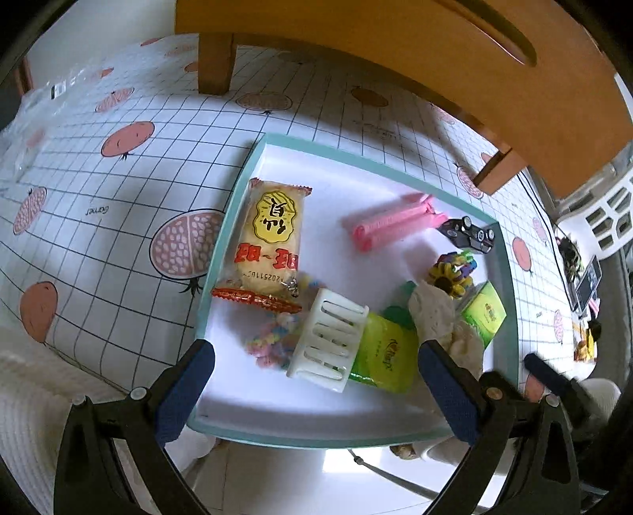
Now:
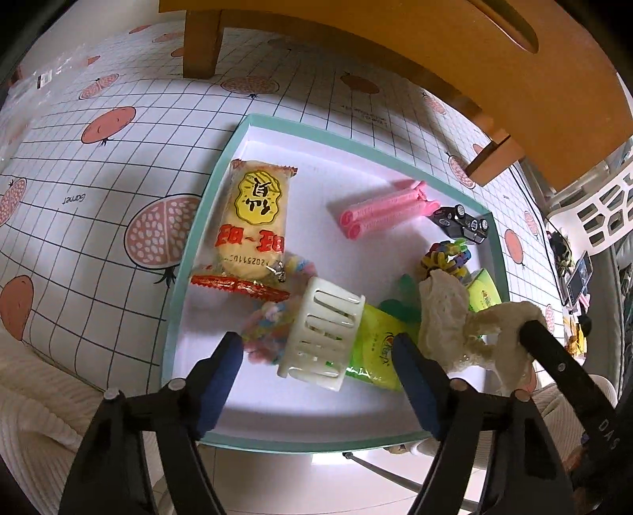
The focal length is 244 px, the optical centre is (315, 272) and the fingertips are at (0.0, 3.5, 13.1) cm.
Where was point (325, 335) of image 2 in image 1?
[331, 342]
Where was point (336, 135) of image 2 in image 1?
[348, 152]
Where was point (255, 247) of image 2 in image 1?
[271, 264]
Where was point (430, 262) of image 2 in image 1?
[437, 272]
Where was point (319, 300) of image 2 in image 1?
[327, 310]
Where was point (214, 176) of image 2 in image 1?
[236, 192]
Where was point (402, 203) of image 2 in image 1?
[411, 217]
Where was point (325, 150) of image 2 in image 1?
[338, 167]
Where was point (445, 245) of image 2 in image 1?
[452, 256]
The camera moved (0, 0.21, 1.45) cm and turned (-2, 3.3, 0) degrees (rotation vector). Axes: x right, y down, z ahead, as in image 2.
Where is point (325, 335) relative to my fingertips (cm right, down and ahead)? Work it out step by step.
Match in image 1: (331, 342)
Lens distortion: small
Corrected for the turn = (331, 342) rotated by (2, -3.3, 0) degrees = (317, 333)
Shift in x = 317 - 325 = -8 px, too small to triangulate
Depth by eye ≈ 11.3 cm
Right of the camera = (x - centre x) × depth / focal length = (325 - 315) × 11.3 / 244 = 0.5 cm
Down from the camera = (y - centre y) × depth / focal length = (335 - 272) × 11.3 / 244 = 2.9 cm
From the fingertips = (right, down, depth) - fingertips = (0.5, 2.9, 11.3) - (0.0, 3.5, 13.1) = (0.5, -0.6, -1.8) cm
Would the fingertips close on that exact spot? yes
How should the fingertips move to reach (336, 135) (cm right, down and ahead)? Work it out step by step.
Match in image 1: (348, 152)
Lens distortion: too large to triangulate
Depth by eye ≈ 19.2 cm
Right of the camera ≈ 1.9 cm
Down from the camera ≈ -12.2 cm
From the fingertips = (right, down, depth) - fingertips = (1.9, -12.2, 19.2) - (0.0, 3.5, 13.1) = (1.9, -15.7, 6.1) cm
Would the fingertips close on that exact spot? no
